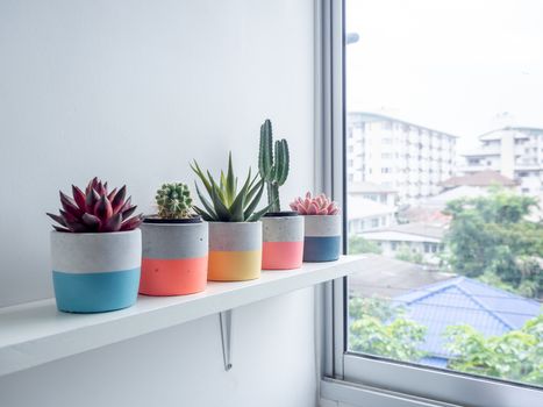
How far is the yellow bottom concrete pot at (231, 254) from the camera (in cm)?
78.7
